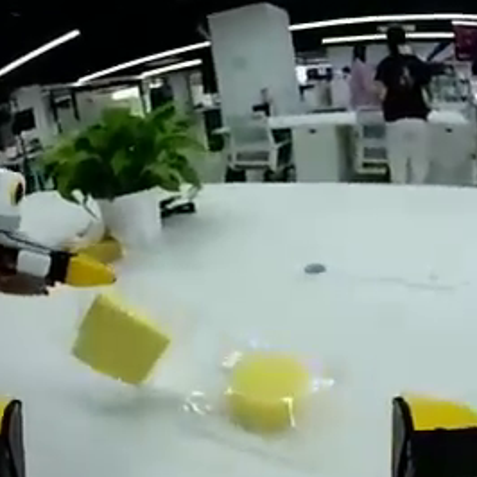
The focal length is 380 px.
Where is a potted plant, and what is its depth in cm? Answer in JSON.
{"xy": [126, 158], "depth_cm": 77.2}
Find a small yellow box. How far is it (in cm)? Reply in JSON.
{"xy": [119, 343], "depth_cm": 37.2}
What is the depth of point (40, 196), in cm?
183.3
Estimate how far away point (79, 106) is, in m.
5.360
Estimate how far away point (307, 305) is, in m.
0.546
